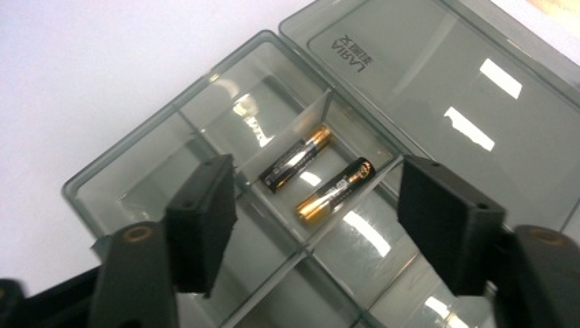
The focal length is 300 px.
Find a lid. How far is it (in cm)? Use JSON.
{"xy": [461, 96], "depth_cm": 19.1}
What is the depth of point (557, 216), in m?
0.171
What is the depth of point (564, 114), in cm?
18.8
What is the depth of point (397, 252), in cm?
16.8
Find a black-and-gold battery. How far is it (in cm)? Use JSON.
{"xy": [323, 201], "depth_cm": 16.2}
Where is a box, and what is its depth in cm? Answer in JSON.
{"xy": [397, 71], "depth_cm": 19.3}
